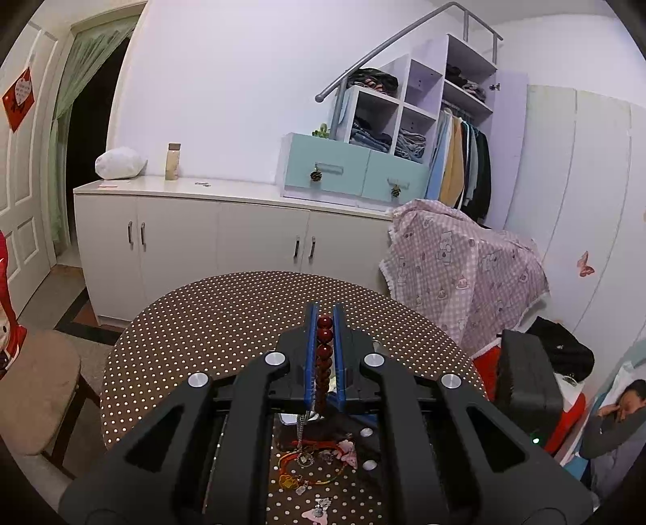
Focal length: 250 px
**Tell me which of the spot at pixel [489, 331] and the spot at pixel [396, 118] sits nearer to the lens.
A) the spot at pixel [489, 331]
B) the spot at pixel [396, 118]**
A) the spot at pixel [489, 331]

**Tell me which of the spot at pixel [484, 131] and the spot at pixel [412, 317] sits nearer to the lens.
A) the spot at pixel [412, 317]
B) the spot at pixel [484, 131]**
A) the spot at pixel [412, 317]

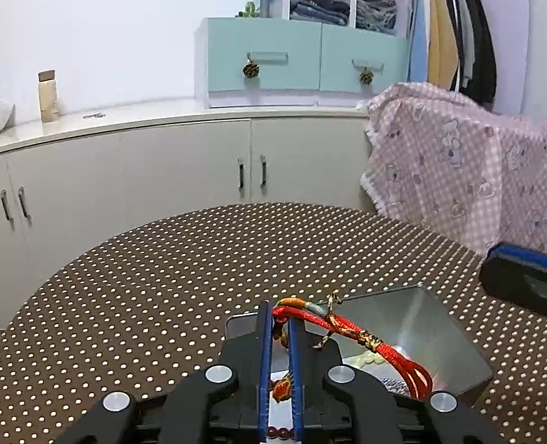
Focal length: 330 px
**Tell me which of the spot at pixel [90, 184] and the spot at pixel [523, 391] sits nearer to the lens.
A) the spot at pixel [90, 184]
B) the spot at pixel [523, 391]**
B) the spot at pixel [523, 391]

**Tell me which of the spot at pixel [53, 168] and the spot at pixel [402, 178] sits nearer to the lens.
A) the spot at pixel [402, 178]
B) the spot at pixel [53, 168]**
B) the spot at pixel [53, 168]

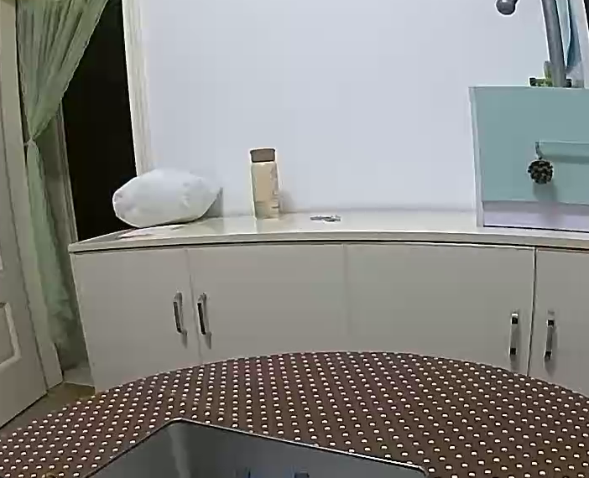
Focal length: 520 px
**Tell me which of the spot at pixel [58, 441] and the spot at pixel [237, 392] sits nearer to the lens.
A) the spot at pixel [58, 441]
B) the spot at pixel [237, 392]**
A) the spot at pixel [58, 441]

**Tell me which of the spot at pixel [502, 293] and the spot at pixel [31, 414] sits nearer to the lens.
A) the spot at pixel [31, 414]
B) the spot at pixel [502, 293]**
B) the spot at pixel [502, 293]

